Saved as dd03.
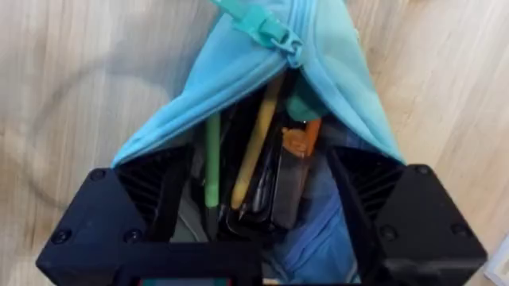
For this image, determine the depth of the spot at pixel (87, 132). ~23 centimeters
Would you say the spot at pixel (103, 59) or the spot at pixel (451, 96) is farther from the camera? the spot at pixel (451, 96)
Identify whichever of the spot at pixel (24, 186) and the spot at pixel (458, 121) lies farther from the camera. the spot at pixel (458, 121)
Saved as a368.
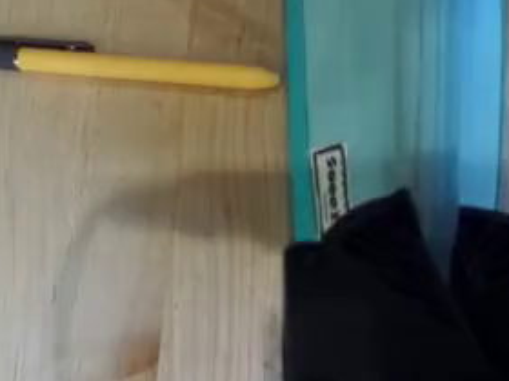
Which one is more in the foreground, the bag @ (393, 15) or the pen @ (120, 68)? the bag
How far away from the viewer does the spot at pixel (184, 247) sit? ~28 centimeters
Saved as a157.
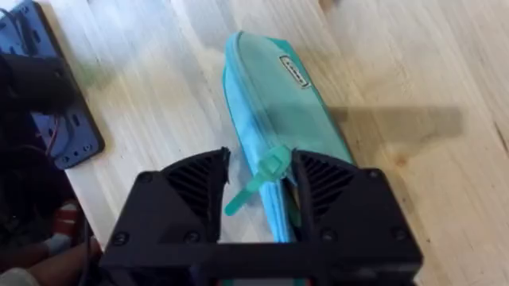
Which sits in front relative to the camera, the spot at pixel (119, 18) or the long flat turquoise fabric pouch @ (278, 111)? the long flat turquoise fabric pouch @ (278, 111)
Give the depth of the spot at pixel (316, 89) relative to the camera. ~29 centimeters
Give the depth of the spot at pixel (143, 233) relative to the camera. ~12 centimeters
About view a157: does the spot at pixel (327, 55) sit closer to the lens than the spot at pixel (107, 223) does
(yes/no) yes
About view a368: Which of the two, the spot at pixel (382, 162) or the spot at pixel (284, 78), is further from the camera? the spot at pixel (284, 78)
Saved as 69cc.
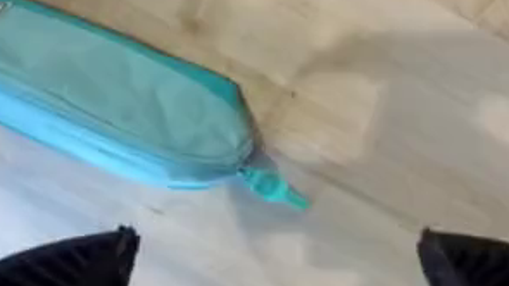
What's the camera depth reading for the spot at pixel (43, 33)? ~38 centimeters
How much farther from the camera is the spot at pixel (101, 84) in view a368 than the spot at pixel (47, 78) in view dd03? 8 centimeters
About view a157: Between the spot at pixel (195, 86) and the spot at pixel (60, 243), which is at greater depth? the spot at pixel (60, 243)
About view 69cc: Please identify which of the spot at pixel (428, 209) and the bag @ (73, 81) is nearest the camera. the bag @ (73, 81)
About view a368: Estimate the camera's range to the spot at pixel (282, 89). ~29 centimeters
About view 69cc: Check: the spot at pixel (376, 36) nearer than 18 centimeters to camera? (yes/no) no
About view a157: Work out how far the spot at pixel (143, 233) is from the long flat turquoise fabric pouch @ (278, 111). ~14 centimeters
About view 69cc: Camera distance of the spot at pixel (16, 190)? ~46 centimeters
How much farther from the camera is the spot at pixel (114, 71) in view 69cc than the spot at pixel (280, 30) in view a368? 9 centimeters
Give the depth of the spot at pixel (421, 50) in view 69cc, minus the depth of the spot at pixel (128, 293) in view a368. 13 centimeters
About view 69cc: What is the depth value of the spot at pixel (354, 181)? ~43 centimeters
